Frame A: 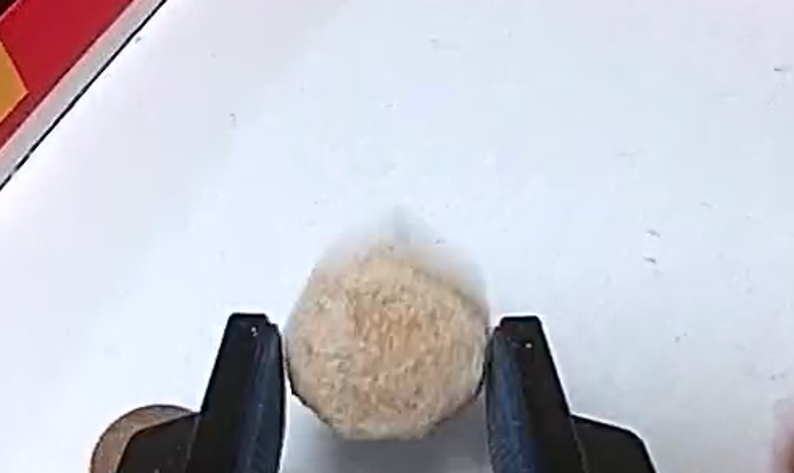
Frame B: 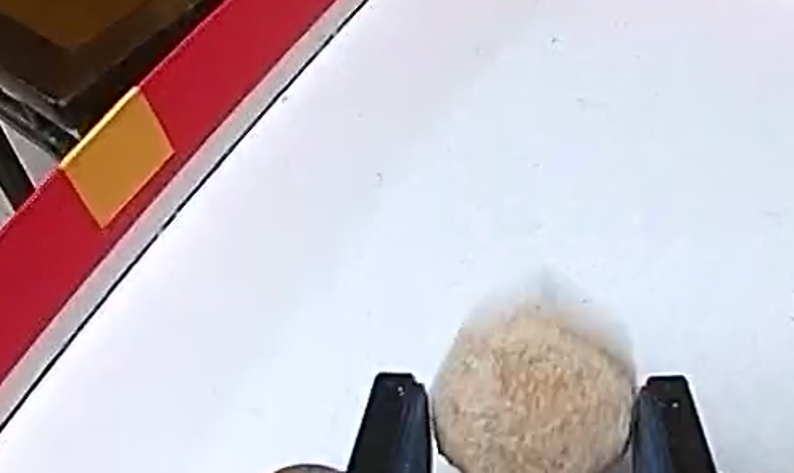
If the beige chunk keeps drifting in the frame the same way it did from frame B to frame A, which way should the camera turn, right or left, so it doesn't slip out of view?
Left
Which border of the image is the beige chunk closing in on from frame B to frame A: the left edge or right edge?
Left edge
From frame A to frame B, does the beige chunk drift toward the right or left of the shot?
Right
